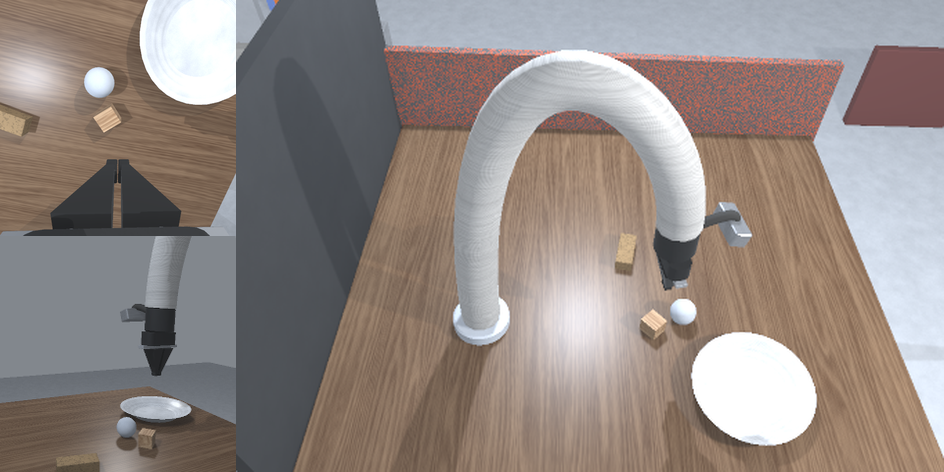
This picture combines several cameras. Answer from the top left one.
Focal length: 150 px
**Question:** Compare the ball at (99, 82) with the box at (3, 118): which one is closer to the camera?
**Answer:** The ball.

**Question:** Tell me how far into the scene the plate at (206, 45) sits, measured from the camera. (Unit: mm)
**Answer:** Approx. 220 mm.

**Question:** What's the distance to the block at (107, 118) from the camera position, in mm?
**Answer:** Approx. 230 mm.

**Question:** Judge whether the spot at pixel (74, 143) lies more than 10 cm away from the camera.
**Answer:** Yes.

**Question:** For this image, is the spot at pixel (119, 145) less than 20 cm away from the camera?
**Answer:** No.

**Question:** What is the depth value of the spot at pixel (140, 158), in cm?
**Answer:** Approx. 28 cm.

